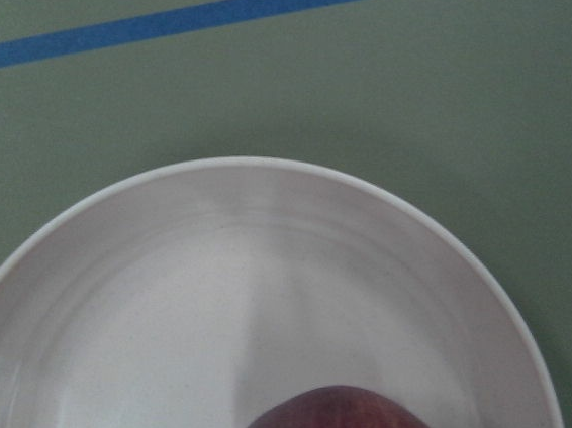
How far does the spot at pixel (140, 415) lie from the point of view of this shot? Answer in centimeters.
16.8 cm

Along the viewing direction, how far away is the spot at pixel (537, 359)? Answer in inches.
5.6 in

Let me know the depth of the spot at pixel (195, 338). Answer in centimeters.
16.9 cm

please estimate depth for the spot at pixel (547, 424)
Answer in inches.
5.6 in

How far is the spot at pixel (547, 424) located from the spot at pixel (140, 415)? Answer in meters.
0.135 m

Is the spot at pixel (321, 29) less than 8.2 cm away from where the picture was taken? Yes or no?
no

